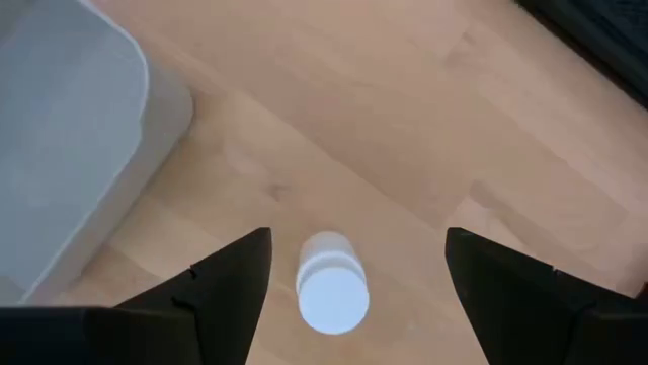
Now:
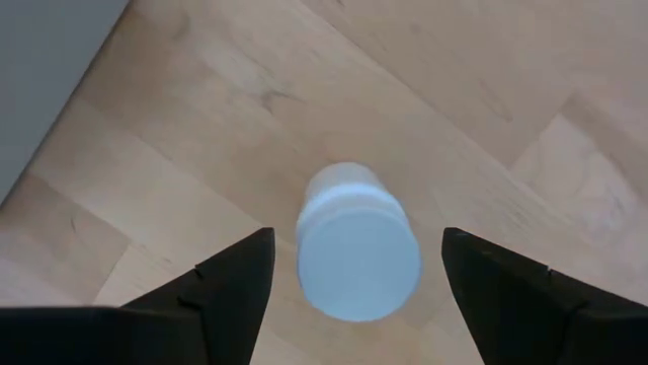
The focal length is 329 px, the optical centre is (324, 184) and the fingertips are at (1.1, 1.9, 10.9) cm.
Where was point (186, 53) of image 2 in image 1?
[221, 162]
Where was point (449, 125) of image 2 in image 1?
[394, 202]
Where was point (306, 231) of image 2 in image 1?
[306, 281]
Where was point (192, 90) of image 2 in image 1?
[224, 185]
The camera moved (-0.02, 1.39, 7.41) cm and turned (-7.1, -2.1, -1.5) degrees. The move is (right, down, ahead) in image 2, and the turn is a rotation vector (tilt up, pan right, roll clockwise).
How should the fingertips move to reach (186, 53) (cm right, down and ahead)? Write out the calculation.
In image 1: (221, 162)
Lens distortion: small
With the camera's turn undone = (221, 162) rotated by (7.1, 2.1, 1.5) degrees = (234, 118)
Disparity in y = 118 - 53 = 65 px
Pixels from centre = 118 - 184 = -66 px
Depth = (focal length * move down - pixels from centre * move ahead) / disparity = (329 * 1.39 - (-66) * 7.41) / 65 = (457.31 - (-489.06)) / 65 = 946.37 / 65 = 14.6 cm
Right of the camera = (x - centre x) * depth / focal length = (186 - 324) * 14.6 / 329 = -6.1 cm
Down from the camera = (y - centre y) * depth / focal length = (53 - 184) * 14.6 / 329 = -5.8 cm
Offset = (right, down, depth) - fingertips = (-6.1, -5.8, 14.6) - (1.1, 1.9, 10.9) = (-7.2, -7.7, 3.7) cm
Is that point where the fingertips would close? no
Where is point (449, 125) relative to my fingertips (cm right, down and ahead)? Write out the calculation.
In image 1: (394, 202)
Lens distortion: small
With the camera's turn undone = (394, 202) rotated by (7.1, 2.1, 1.5) degrees = (407, 163)
Disparity in x = 407 - 449 = -42 px
Pixels from centre = 407 - 324 = 83 px
Depth = (focal length * move right - pixels from centre * move ahead) / disparity = (329 * (-0.02) - 83 * 7.41) / (-42) = (-6.58 - 615.03) / (-42) = -621.61 / (-42) = 14.8 cm
Right of the camera = (x - centre x) * depth / focal length = (449 - 324) * 14.8 / 329 = 5.6 cm
Down from the camera = (y - centre y) * depth / focal length = (125 - 184) * 14.8 / 329 = -2.7 cm
Offset = (right, down, depth) - fingertips = (5.6, -2.7, 14.8) - (1.1, 1.9, 10.9) = (4.5, -4.6, 3.9) cm
Is that point where the fingertips would close? no
